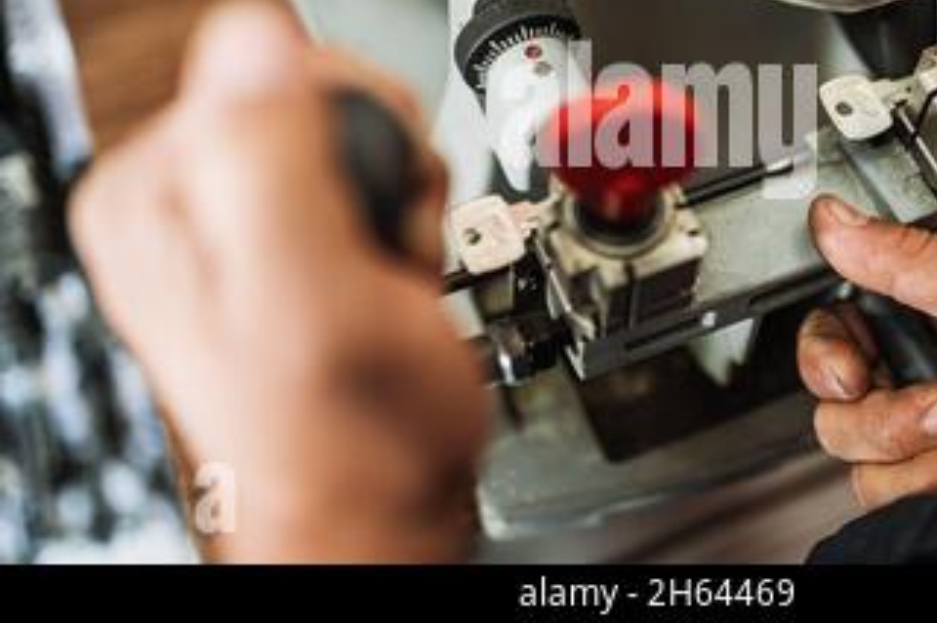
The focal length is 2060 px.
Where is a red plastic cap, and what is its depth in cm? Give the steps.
Position in the image: (622, 147)
Opposite edges: (554, 174), (695, 118)
Apparent size = √((695 − 554)² + (174 − 118)²) = 152 px
Physical size ≈ 4.4 cm
Distance = focal length × physical size ÷ apparent size = 2060 × 4.4 ÷ 152 = 59.6 cm
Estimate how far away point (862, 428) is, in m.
0.756
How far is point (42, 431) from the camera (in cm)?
105.9
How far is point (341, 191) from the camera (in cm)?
50.9
